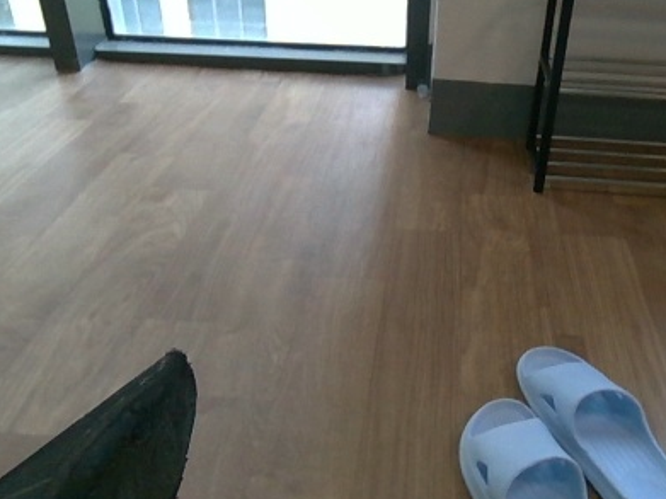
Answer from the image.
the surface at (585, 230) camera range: 1005mm
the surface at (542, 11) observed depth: 1129mm
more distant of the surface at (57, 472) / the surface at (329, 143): The surface at (329, 143)
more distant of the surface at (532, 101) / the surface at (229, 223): The surface at (532, 101)
